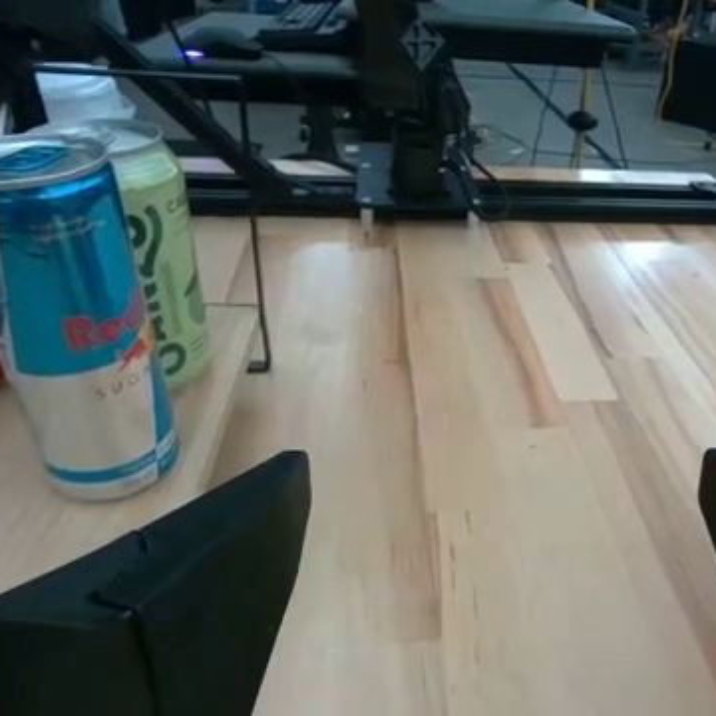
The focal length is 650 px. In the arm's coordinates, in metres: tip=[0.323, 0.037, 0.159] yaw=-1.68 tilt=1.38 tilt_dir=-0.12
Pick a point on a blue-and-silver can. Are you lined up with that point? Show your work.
Blue-and-silver can: pixel (68, 309)
Where the gripper would land, going straight down: below the picture
Error right in the picture ≈ -0.137 m
Error up in the picture ≈ 0.108 m
Picture right, in the arm's axes = (cos(yaw), sin(yaw)) = (cos(-1.68), sin(-1.68)) = (-0.109, -0.994)
Picture up, in the arm's axes = (-sin(yaw), cos(yaw)) = (0.994, -0.109)
Move = error right × picture right + error up × picture up = -0.137 × (-0.109, -0.994) + 0.108 × (0.994, -0.109) = (0.122, 0.124) m
Goal = tip + move = (0.323, 0.037) + (0.122, 0.124) = (0.445, 0.161) m
Length of the move = √(0.122² + 0.124²) = 0.174 m
Lined up (within 0.02 m)? 0.174 ≥ 0.02, so no
